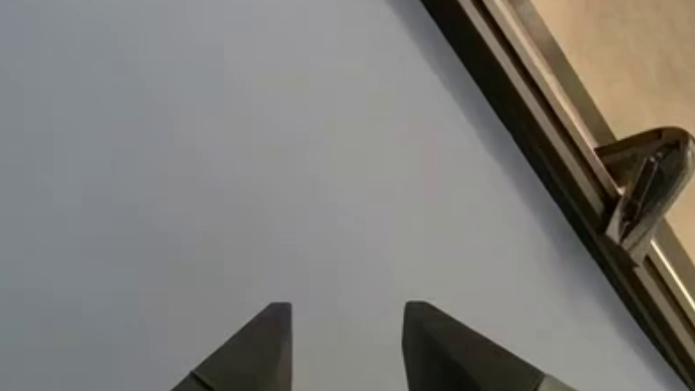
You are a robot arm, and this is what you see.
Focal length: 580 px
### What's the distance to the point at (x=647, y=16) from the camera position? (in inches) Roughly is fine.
Close to 73 in.

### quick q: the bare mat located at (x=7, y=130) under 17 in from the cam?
yes

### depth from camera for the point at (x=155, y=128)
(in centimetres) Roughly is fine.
I'd say 22 cm.

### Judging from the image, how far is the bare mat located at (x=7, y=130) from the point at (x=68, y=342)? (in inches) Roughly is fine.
3 in or so.

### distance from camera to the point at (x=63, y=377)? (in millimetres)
Its depth is about 182 mm.

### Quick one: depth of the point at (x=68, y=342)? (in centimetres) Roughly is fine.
Approximately 19 cm.

